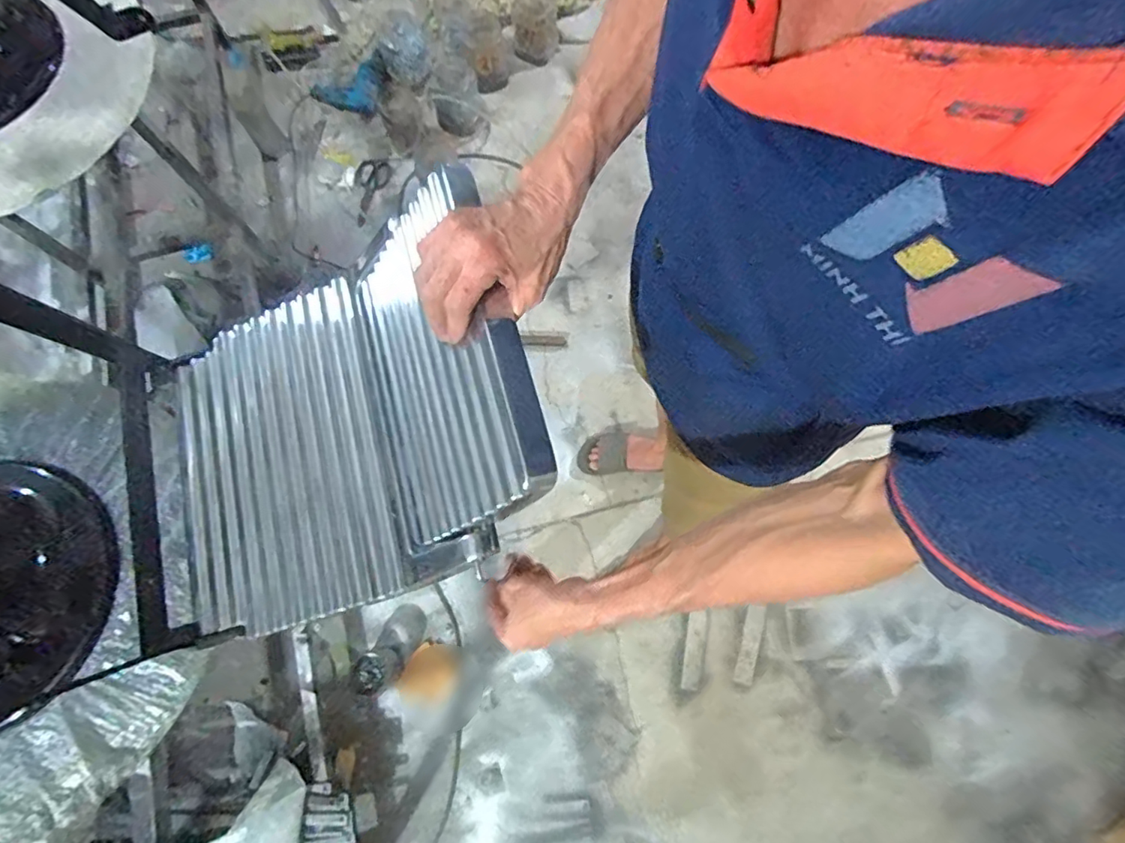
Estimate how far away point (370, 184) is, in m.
1.734
